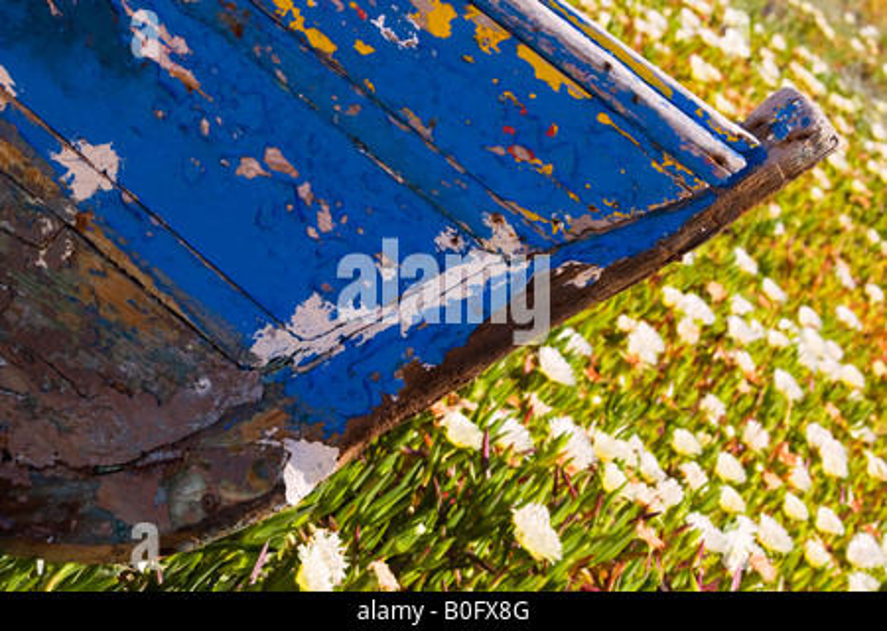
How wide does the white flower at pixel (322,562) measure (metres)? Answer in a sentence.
I'd say 0.07 metres.

